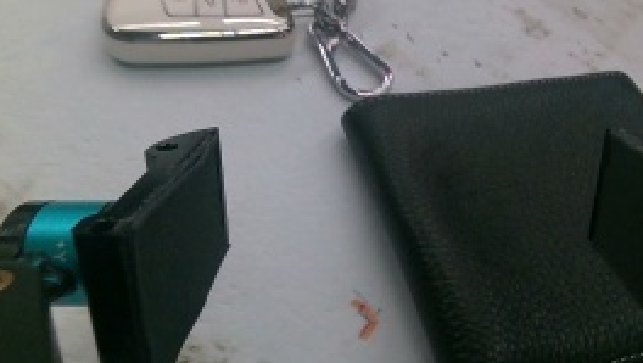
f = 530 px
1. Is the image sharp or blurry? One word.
Blurry
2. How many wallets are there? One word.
One
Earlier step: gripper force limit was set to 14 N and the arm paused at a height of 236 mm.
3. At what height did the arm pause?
236 mm
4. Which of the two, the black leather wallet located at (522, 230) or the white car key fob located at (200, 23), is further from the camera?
The white car key fob.
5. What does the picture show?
A gripper's black jaws are over a pale surface with a black leather wallet and a key fob with a metal clip.
